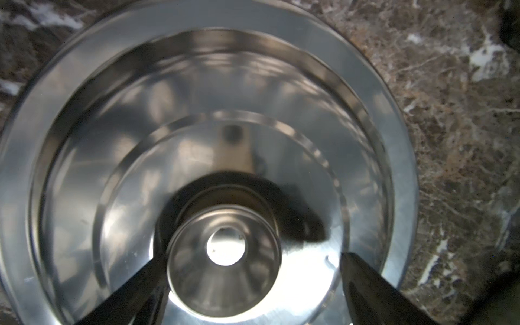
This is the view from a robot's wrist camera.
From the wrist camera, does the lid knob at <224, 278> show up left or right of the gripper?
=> left
